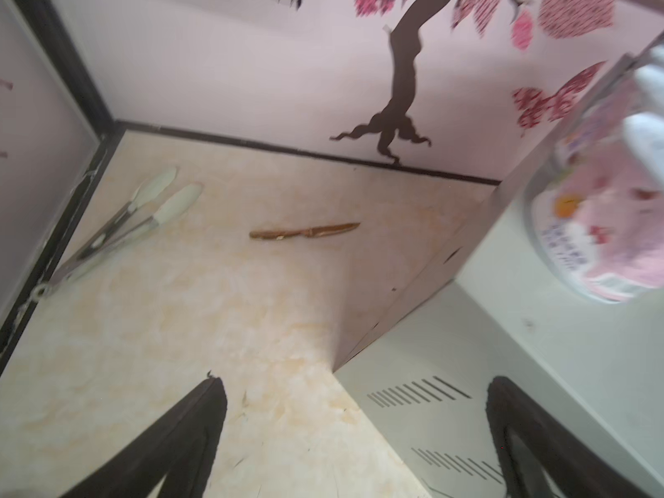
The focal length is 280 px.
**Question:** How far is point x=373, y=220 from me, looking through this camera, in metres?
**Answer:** 0.587 metres

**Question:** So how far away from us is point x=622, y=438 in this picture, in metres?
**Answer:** 0.117 metres

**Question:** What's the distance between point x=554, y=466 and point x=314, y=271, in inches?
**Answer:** 17.9 inches

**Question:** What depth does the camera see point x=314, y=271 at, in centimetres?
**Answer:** 51.1 centimetres

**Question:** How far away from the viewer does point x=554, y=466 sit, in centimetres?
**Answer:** 6.3 centimetres

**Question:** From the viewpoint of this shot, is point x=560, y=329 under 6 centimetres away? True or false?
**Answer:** False

